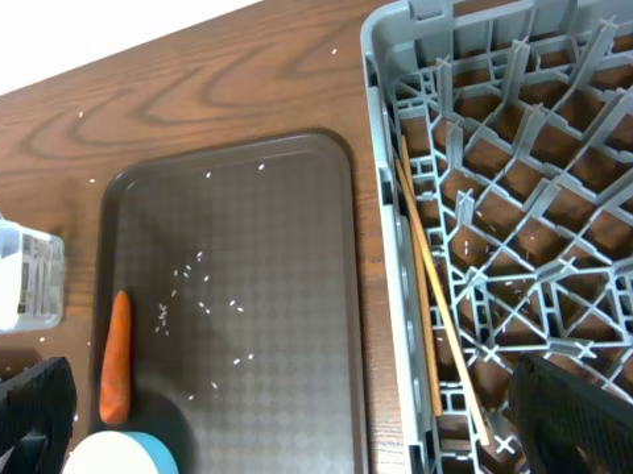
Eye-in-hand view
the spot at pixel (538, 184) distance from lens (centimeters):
35.5
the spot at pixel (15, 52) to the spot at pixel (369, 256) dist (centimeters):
53.6
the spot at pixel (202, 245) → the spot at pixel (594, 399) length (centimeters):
41.9
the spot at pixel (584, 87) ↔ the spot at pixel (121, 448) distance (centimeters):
52.4
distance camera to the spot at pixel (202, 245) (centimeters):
45.6
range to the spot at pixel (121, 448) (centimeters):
39.6
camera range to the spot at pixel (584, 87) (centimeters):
36.6
